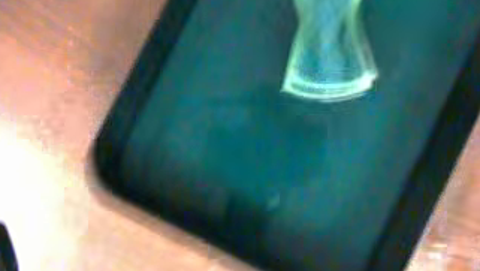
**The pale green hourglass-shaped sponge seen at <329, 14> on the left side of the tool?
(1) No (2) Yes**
1

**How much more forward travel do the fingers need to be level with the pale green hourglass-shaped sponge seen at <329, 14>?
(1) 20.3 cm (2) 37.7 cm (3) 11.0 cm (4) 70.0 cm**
1

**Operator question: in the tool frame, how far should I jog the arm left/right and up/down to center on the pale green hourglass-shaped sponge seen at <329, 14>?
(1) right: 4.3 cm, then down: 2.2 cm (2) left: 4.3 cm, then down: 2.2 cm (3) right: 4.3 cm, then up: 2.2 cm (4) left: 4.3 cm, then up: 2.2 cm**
1

